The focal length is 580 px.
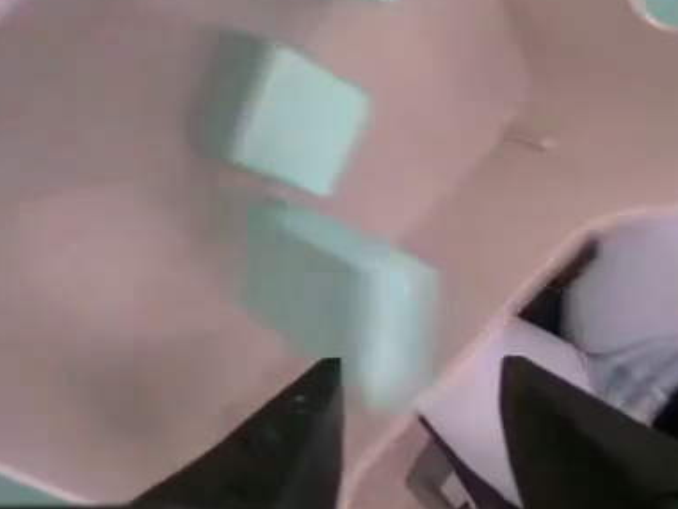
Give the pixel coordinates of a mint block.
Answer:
(335, 301)

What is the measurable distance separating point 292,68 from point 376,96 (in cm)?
4.7

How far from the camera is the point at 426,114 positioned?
200 mm

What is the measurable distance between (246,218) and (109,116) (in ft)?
0.160

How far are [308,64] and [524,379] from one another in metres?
0.100

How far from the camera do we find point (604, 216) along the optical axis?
0.170m

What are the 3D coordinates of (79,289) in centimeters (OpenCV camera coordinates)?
(-7.7, 1.1, 17.4)

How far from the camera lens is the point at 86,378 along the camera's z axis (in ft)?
0.602

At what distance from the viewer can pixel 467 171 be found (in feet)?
0.700

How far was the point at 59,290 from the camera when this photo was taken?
0.562 feet

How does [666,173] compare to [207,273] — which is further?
[207,273]

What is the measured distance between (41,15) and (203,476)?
13.0 cm

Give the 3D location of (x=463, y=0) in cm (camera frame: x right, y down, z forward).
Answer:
(4.0, -8.2, 18.8)

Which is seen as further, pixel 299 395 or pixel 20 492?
pixel 20 492

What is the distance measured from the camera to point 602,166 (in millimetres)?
180

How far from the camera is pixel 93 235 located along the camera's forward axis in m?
0.172

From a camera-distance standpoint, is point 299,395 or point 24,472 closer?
point 299,395

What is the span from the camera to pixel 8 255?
0.161 metres
